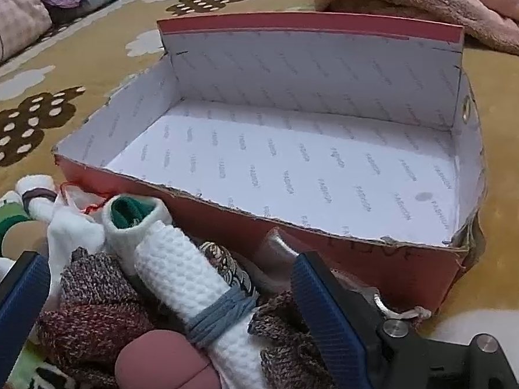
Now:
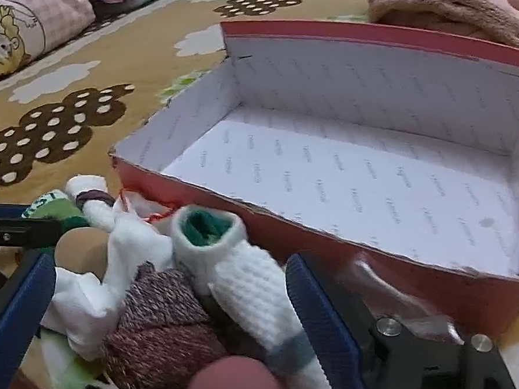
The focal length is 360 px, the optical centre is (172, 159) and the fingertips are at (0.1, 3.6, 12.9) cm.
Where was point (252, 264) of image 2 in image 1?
[165, 242]
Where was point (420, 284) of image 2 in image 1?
[338, 257]
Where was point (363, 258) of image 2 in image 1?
[276, 233]
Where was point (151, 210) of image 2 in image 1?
[89, 201]
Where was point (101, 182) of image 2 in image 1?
[48, 180]
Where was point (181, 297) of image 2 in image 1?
[108, 277]
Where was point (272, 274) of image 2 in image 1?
[184, 250]
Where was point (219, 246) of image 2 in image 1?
[139, 227]
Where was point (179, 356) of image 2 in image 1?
[104, 330]
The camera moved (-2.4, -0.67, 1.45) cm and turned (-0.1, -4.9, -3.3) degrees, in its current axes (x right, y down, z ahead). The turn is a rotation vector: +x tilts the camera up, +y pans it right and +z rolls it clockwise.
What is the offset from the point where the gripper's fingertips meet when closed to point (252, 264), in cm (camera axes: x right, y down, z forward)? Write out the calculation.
Same point in image 1: (165, 242)
Lens distortion: small
Without the rotation = (165, 242) rotated by (0.1, 4.9, 3.3) degrees = (191, 242)
Disparity in x = 191 − 252 = -61 px
Pixels from centre = 191 − 172 = 19 px
Depth = (focal length × move right − pixels from centre × move ahead) / disparity = (360 × (-2.4) − 19 × 1.45) / (-61) = (-864 − 27.55) / (-61) = -891.55 / (-61) = 14.6 cm
Right of the camera ≈ 3.4 cm
Down from the camera ≈ 4.5 cm
From the fingertips = (right, down, depth) − fingertips = (3.4, 4.5, 14.6) − (0.1, 3.6, 12.9) = (3.3, 0.9, 1.7) cm
Between the fingers? maybe
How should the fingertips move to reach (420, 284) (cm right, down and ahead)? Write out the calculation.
Same point in image 1: (338, 257)
Lens distortion: too large to triangulate
Depth ≈ 12.0 cm
Right of the camera ≈ 10.6 cm
Down from the camera ≈ 5.4 cm
From the fingertips = (right, down, depth) − fingertips = (10.6, 5.4, 12.0) − (0.1, 3.6, 12.9) = (10.5, 1.8, -0.9) cm
Between the fingers? no
